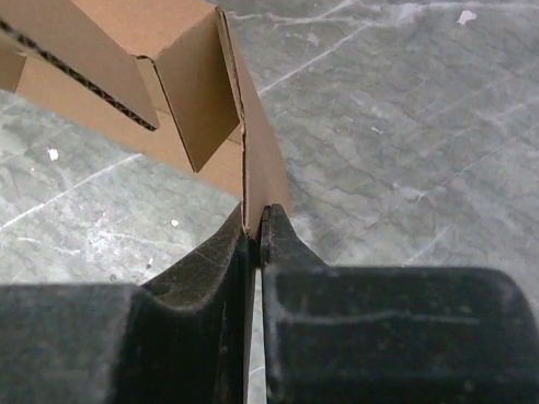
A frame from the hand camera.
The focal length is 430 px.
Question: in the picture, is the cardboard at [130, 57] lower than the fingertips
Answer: no

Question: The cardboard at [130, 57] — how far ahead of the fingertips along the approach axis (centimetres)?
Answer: 3.9

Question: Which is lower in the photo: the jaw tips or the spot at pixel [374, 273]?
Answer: the spot at pixel [374, 273]

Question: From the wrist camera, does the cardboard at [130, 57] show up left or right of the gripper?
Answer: left

